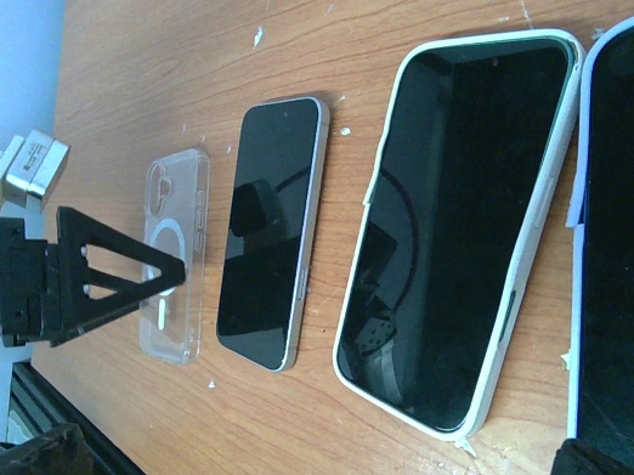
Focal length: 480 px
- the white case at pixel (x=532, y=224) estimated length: 6.0 inches
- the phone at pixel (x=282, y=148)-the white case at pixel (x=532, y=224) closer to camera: the white case
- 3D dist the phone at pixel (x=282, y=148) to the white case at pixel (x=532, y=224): 5.7 inches
